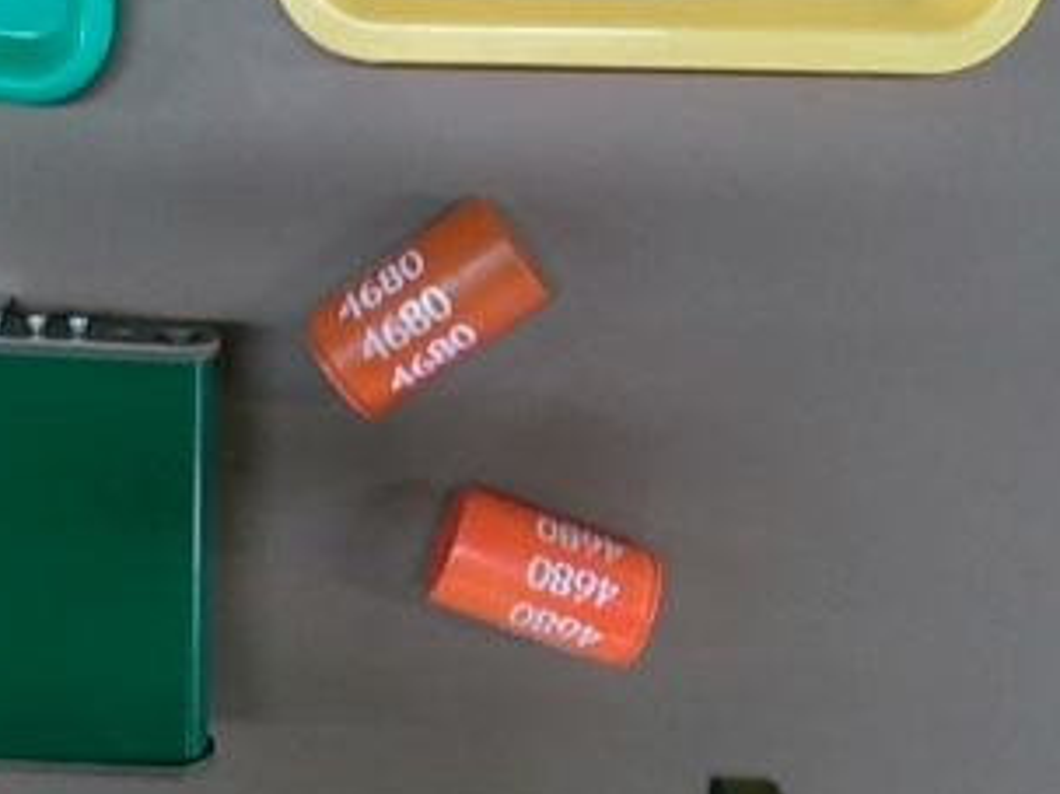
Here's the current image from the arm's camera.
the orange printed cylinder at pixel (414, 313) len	8.2 cm
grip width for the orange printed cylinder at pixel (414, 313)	4.5 cm
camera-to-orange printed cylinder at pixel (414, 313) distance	48.2 cm
